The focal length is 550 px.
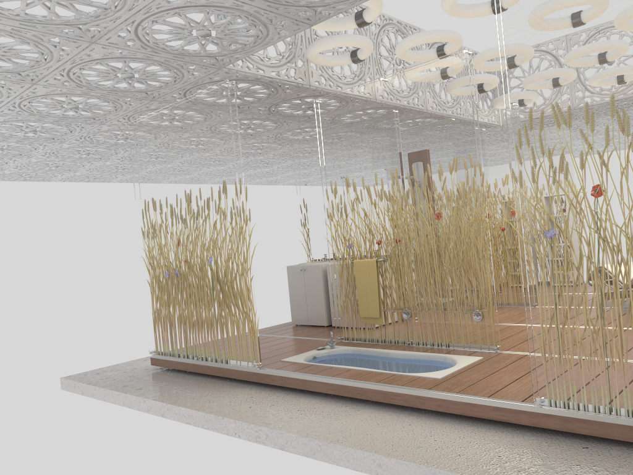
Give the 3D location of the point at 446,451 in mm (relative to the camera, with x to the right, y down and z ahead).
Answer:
(733, 1208, 3101)

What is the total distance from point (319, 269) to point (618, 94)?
14.9 feet

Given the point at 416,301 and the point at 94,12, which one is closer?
the point at 94,12

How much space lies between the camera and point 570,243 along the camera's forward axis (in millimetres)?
3007

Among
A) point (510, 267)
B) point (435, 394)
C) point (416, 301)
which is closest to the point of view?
point (435, 394)

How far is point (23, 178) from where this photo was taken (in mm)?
10307

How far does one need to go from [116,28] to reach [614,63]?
3316 millimetres

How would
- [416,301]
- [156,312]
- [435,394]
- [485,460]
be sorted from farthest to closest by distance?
[156,312] → [416,301] → [435,394] → [485,460]

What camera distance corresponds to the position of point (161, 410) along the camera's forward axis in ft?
15.5

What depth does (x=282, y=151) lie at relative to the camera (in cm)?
1003

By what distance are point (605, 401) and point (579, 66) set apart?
1.80m

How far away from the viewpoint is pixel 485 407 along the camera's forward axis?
343 cm

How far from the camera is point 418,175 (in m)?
5.08

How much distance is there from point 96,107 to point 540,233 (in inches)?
195

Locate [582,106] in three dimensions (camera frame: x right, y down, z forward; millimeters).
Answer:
(1419, -700, 2923)

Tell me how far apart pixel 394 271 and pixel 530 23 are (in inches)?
108

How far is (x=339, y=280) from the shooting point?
5.81m

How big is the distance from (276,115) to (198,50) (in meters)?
2.62

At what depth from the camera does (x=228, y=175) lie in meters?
4.99

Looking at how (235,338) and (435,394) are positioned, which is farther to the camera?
(235,338)

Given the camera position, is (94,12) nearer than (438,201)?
Yes

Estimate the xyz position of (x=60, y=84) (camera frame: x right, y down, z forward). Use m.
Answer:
(-2.42, -1.45, 5.18)

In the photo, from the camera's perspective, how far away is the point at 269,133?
8.38 m
